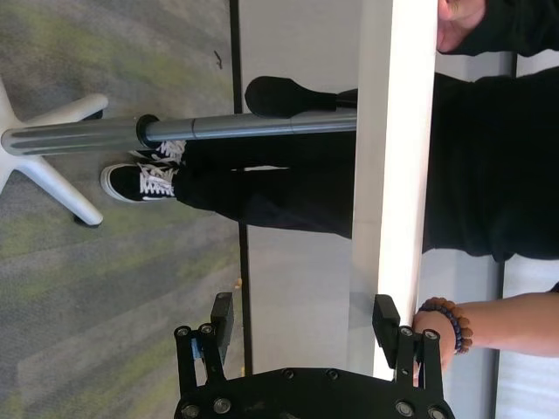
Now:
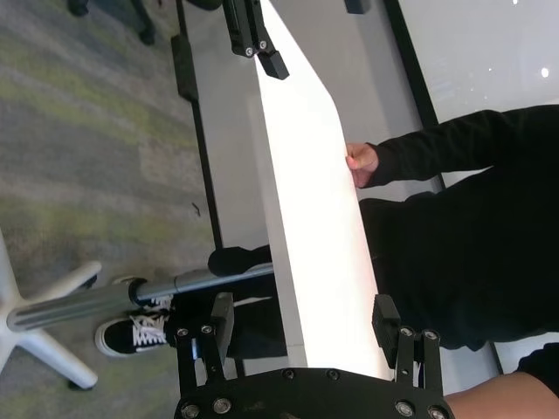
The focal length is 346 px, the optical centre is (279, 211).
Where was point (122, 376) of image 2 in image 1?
[128, 220]
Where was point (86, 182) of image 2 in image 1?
out of view
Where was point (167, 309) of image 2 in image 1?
[177, 163]
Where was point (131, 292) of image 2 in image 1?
[139, 130]
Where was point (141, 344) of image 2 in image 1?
[147, 193]
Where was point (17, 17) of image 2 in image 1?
out of view
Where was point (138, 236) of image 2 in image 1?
[151, 77]
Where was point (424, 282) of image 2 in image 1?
[473, 182]
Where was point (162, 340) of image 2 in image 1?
[170, 193]
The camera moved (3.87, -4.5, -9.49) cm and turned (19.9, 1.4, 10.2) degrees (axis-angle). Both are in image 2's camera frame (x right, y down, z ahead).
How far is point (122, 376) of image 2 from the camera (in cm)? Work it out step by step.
In image 1: (128, 220)
Lens distortion: small
With the camera's turn undone = (128, 220) rotated by (-19.9, -1.4, -10.2) degrees = (120, 378)
Disparity in x = 120 - 122 = -2 px, too small to triangulate
Estimated depth ≈ 99.9 cm
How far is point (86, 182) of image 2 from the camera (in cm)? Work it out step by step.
In image 1: out of view, so can't triangulate
Estimated depth ≈ 107.2 cm
